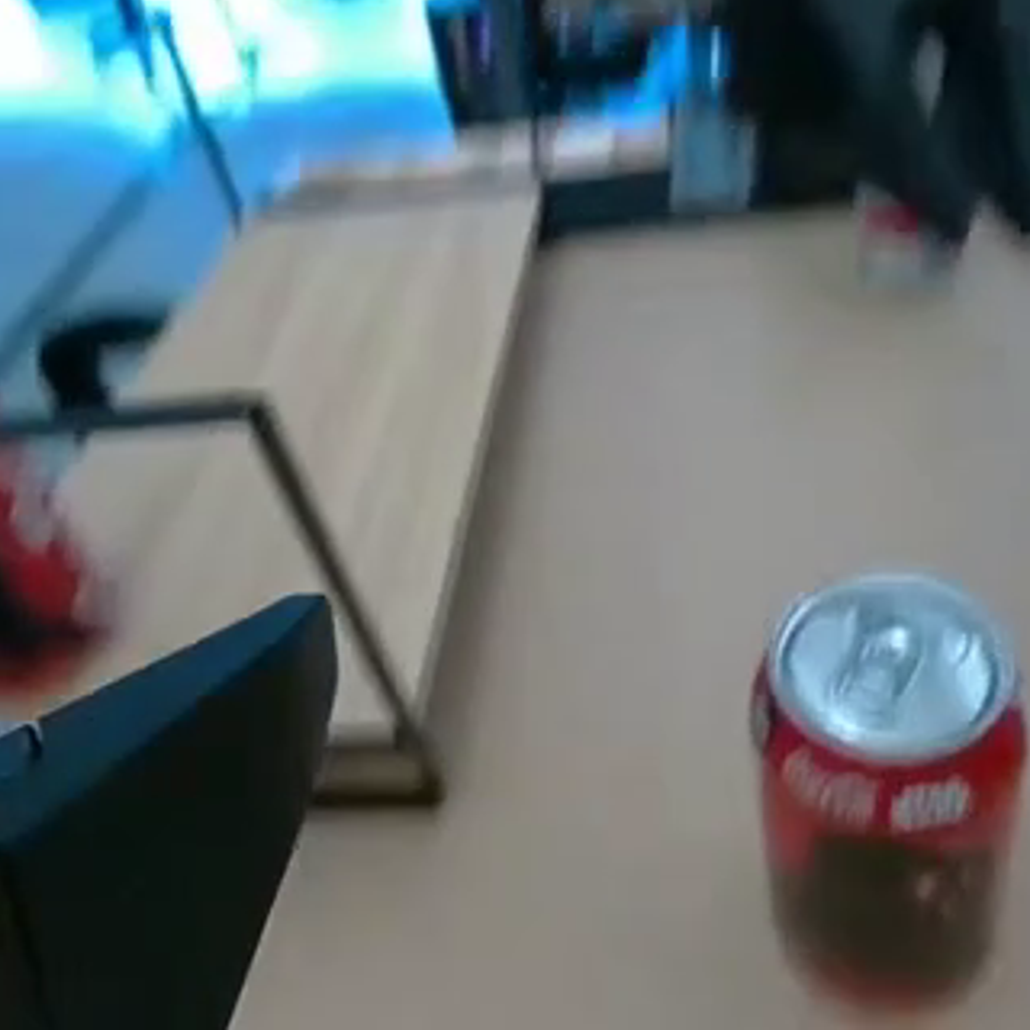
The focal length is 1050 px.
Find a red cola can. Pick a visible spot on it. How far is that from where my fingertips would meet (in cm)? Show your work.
Where the fingertips would meet: at (715, 643), depth ~ 11.0 cm
Red cola can: at (889, 741), depth ~ 22.1 cm
Ahead = object depth - fingertip depth = 22.1 - 11.0 = 11.1 cm
Right of the fingertips ~ 4.8 cm
Down from the fingertips ~ 4.1 cm
Total distance = sqrt(ahead**2 + right**2 + down**2) = sqrt(11.1**2 + 4.8**2 + 4.1**2) = 12.8 cm
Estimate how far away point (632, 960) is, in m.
0.315
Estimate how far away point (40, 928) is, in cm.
6.1
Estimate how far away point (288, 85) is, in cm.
325.9
